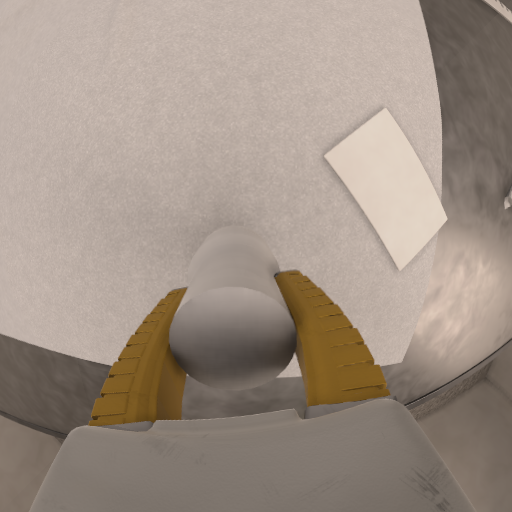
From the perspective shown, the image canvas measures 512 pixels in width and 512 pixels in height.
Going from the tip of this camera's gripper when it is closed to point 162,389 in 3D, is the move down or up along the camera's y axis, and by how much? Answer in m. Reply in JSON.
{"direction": "down", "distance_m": 0.018}

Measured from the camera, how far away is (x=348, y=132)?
0.944ft

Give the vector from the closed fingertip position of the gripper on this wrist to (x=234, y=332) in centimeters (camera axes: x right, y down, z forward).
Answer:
(0.5, -0.1, -7.5)

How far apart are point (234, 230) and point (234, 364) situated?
0.116 meters

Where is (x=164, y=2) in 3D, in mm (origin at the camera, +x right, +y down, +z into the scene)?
(-146, -403, 208)

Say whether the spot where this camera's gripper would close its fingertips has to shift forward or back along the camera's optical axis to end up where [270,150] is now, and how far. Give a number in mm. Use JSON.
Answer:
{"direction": "forward", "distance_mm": 124}

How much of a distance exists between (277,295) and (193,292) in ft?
0.119

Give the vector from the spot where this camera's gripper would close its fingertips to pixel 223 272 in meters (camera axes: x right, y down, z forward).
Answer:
(-0.001, -0.023, -0.056)

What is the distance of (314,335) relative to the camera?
88 mm

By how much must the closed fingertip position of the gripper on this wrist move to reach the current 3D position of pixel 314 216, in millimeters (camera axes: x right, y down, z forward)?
(92, -84, 150)

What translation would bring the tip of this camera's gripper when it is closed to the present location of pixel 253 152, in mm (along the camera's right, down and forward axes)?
(10, -163, 123)

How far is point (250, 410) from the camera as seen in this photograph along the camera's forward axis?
0.399 metres

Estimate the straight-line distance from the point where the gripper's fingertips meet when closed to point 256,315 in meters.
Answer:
0.075

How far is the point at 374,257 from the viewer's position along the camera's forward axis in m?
0.336

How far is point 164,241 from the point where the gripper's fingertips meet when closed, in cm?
18.7

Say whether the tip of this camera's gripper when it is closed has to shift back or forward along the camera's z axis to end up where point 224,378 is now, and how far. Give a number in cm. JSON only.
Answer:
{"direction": "back", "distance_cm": 6.8}

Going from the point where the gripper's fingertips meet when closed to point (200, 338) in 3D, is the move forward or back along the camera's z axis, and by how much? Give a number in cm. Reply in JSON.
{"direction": "back", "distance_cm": 7.4}

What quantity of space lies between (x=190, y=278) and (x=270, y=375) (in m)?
0.093

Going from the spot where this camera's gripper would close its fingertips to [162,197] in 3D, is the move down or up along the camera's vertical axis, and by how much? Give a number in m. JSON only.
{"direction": "up", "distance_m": 0.108}

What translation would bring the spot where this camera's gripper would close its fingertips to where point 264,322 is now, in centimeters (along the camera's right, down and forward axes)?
(1.7, -0.5, -7.2)
